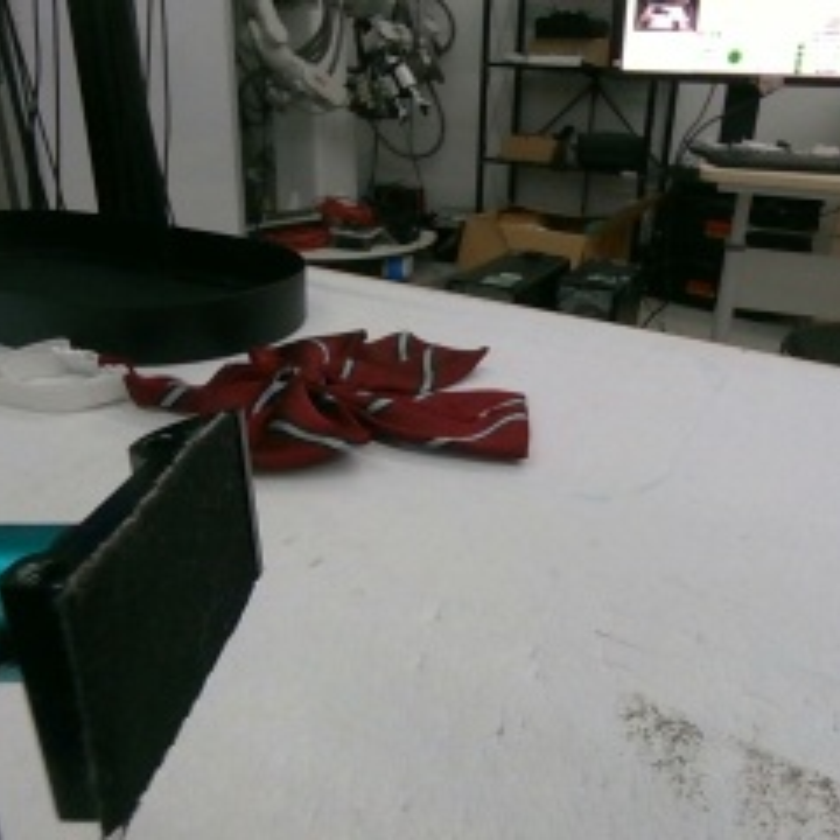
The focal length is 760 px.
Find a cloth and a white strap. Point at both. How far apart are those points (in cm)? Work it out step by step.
Cloth: at (330, 393), depth ≈ 30.4 cm
White strap: at (68, 383), depth ≈ 30.7 cm
Offset across the image ≈ 10.8 cm
Depth offset = 30.7 - 30.4 = 0.3 cm
Total distance = √(offset across the image² + depth offset²) = √(10.8² + 0.3²) = 10.8 cm
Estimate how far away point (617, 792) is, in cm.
15.5
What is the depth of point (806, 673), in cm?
19.0
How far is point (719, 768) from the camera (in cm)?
16.2
